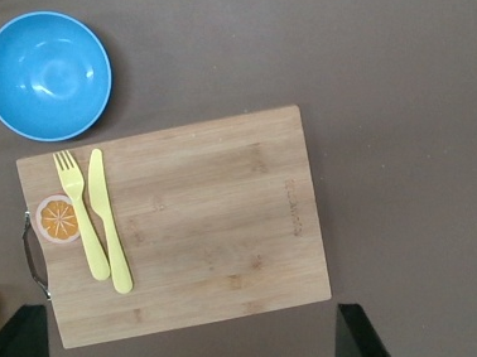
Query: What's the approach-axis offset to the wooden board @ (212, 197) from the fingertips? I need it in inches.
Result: 15.5 in
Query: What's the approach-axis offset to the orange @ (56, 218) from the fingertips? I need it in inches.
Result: 15.3 in
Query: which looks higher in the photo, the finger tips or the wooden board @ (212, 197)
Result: the wooden board @ (212, 197)
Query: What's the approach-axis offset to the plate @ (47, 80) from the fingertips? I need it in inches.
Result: 15.2 in
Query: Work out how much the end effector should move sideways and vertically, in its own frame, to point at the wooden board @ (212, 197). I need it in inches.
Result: left: 0.1 in, then down: 1.9 in
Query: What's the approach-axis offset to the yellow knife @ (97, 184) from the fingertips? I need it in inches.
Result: 15.3 in
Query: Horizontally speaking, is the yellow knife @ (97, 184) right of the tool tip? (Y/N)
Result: N
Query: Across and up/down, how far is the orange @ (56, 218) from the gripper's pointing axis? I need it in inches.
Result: left: 7.2 in, then down: 2.9 in
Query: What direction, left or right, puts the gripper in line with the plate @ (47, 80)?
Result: left
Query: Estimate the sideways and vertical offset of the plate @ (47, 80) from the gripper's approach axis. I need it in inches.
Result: left: 7.3 in, then up: 3.3 in
